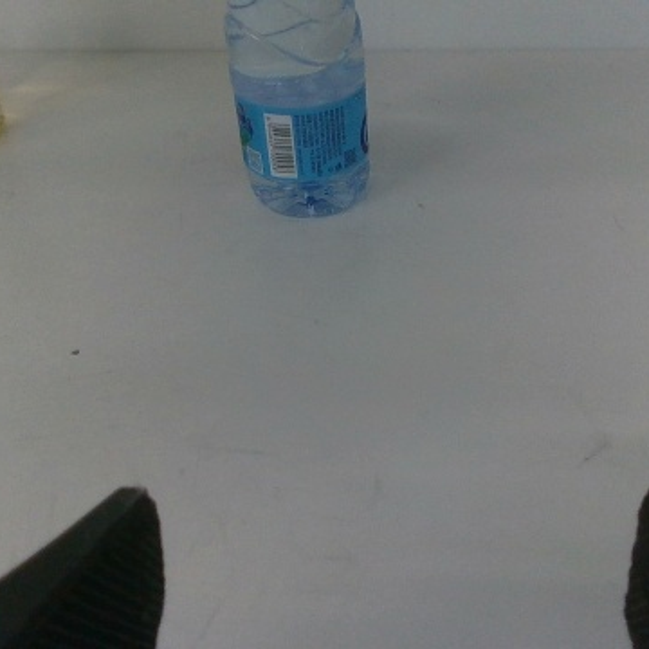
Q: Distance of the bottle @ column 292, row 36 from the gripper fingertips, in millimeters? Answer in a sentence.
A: The bottle @ column 292, row 36 is located 295mm from the end effector's fingertips.
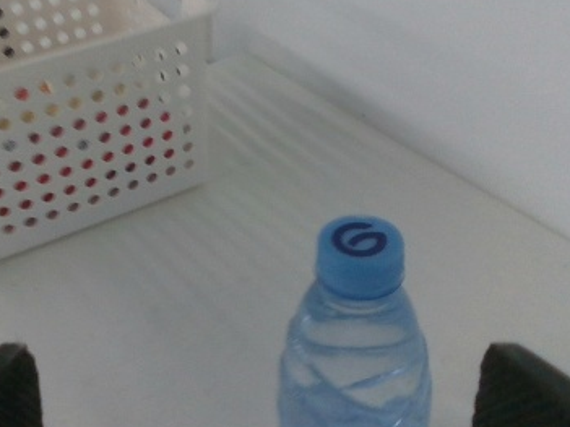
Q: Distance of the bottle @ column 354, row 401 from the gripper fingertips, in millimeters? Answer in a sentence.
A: The bottle @ column 354, row 401 is located 176mm from the end effector's fingertips.
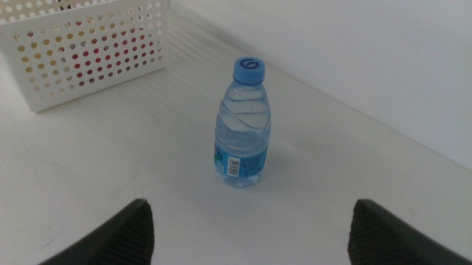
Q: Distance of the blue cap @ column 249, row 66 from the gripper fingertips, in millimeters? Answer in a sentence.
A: The blue cap @ column 249, row 66 is located 235mm from the end effector's fingertips.
